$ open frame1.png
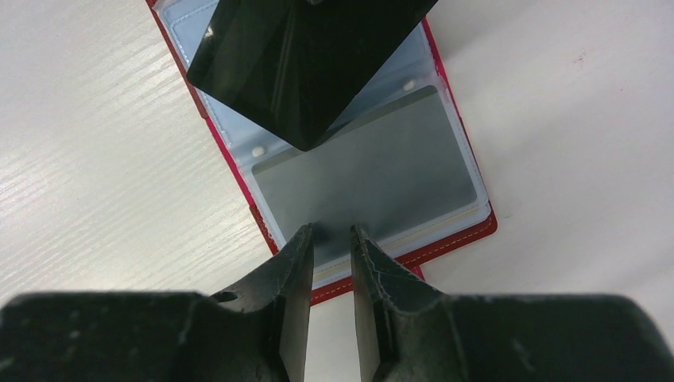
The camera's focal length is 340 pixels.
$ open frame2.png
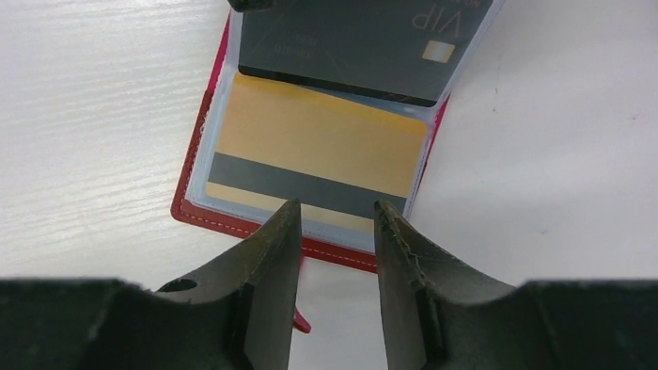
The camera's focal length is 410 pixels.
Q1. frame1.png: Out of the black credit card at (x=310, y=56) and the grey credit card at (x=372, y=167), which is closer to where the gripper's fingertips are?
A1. grey credit card

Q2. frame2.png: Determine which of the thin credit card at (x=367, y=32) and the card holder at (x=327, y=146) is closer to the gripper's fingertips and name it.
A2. card holder

